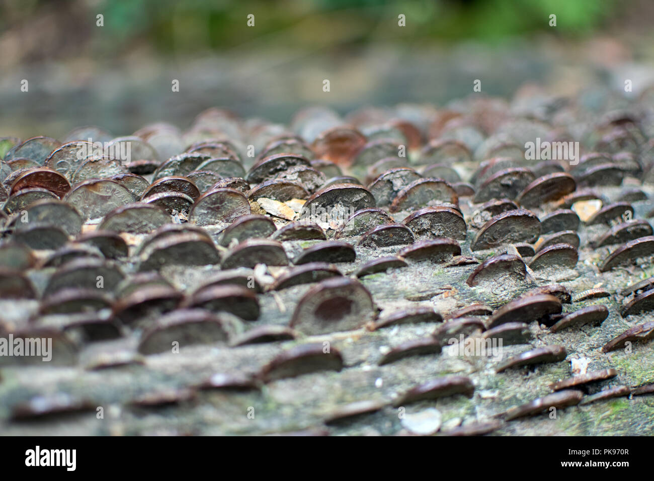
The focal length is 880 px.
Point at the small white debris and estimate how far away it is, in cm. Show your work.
Pixel: (422, 421)
Opposite edges: (401, 424), (441, 419)
Apparent size = sqrt((441 - 401)**2 + (424 - 419)**2) = 40 px
Real size ~ 1.1 cm
Depth = focal length * real size / apparent size = 880 * 1.1 / 40 = 24.2 cm
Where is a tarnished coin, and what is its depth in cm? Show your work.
Pixel: (301, 362)
Opposite edges: (259, 372), (340, 354)
Apparent size = sqrt((340 - 259)**2 + (372 - 354)**2) = 83 px
Real size ~ 2.1 cm
Depth = focal length * real size / apparent size = 880 * 2.1 / 83 = 22.3 cm
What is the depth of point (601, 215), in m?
0.296
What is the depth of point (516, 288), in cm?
26.5
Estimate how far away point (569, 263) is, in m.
0.279
